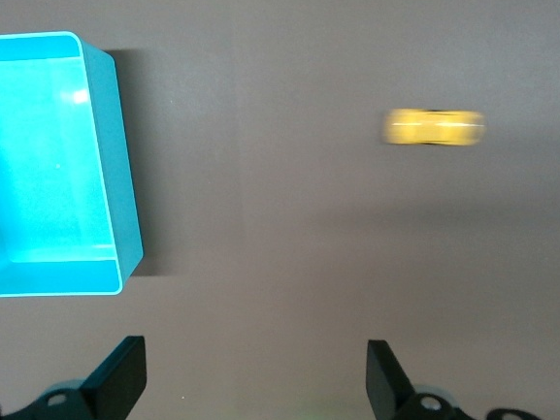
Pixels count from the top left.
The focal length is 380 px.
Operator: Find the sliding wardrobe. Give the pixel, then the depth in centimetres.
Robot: No sliding wardrobe in view, so I can't say.
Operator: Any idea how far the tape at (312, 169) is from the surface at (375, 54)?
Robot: I can't spot any tape.
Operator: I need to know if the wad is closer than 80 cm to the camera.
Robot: I can't find the wad in this picture.
